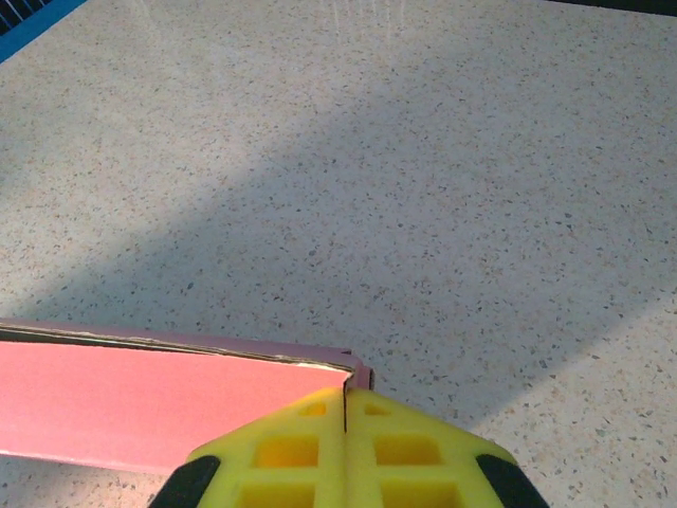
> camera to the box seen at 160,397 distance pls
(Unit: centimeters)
9.4 centimeters
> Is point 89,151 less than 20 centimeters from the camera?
nope
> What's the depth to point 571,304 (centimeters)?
24.2 centimeters
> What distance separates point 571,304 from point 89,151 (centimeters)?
40.0 centimeters
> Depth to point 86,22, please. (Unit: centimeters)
49.3 centimeters
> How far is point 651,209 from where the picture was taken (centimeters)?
26.8 centimeters
